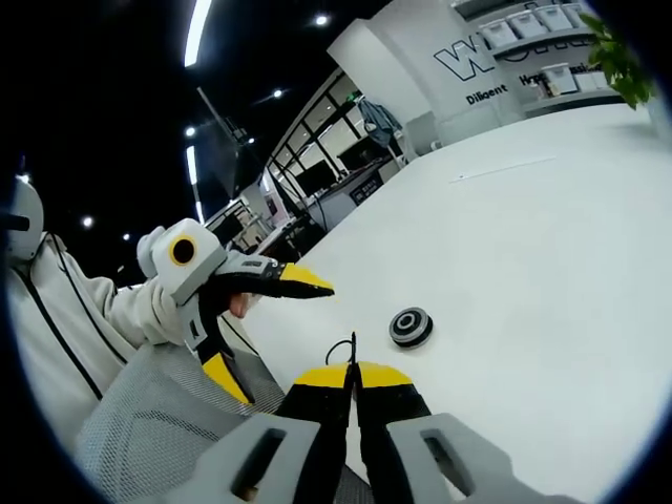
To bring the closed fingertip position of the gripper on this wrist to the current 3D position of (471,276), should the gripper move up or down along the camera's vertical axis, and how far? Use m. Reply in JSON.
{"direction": "up", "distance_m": 0.040}

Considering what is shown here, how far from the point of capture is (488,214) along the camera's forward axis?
0.970ft

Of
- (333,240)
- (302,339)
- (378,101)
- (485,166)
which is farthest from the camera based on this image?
(378,101)

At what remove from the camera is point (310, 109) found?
3.611 m

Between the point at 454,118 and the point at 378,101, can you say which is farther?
the point at 378,101

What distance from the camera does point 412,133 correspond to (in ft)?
7.208

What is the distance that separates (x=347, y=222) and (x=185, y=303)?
0.663m

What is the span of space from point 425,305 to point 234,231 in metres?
3.937

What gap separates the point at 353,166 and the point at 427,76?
1.863m

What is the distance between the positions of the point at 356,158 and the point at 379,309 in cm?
339.1

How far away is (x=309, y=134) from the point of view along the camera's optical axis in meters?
4.112

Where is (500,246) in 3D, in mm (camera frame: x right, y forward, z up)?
(190, 229, 14)

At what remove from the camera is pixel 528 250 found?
190mm

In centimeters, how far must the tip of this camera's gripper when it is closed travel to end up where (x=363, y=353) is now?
11.9

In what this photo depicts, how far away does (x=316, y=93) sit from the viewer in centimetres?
307.9

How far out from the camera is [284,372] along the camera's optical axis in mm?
283

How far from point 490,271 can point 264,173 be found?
35.70 inches

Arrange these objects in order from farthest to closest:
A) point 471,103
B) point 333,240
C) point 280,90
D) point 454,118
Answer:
1. point 280,90
2. point 471,103
3. point 454,118
4. point 333,240

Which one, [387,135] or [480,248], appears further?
[387,135]

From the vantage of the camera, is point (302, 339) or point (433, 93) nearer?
point (302, 339)

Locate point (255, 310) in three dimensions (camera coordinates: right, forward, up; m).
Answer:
(-0.266, 0.592, -0.152)

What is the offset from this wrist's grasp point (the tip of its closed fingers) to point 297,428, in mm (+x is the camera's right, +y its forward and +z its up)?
(-18, -77, 13)

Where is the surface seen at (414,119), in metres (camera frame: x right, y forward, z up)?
(0.751, 2.068, 1.561)

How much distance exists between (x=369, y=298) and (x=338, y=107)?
4.063 m

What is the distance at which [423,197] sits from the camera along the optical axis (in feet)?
1.735

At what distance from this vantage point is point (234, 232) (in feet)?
11.620

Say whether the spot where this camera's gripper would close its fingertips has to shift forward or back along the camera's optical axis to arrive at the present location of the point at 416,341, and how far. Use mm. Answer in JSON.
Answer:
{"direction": "forward", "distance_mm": 69}
